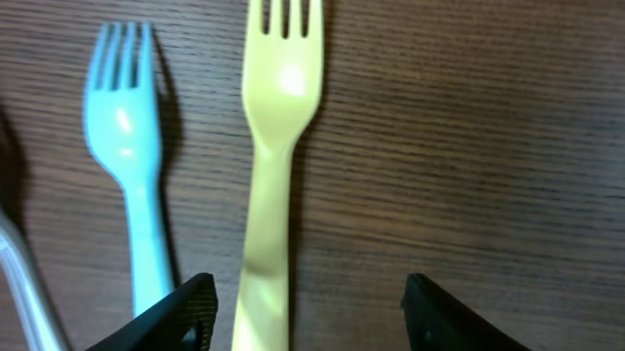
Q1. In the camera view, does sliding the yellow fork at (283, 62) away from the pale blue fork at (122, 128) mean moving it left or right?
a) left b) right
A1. b) right

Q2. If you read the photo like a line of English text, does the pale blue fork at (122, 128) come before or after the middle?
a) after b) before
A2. b) before

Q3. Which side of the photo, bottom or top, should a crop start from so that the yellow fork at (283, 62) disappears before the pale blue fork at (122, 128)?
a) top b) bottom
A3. a) top

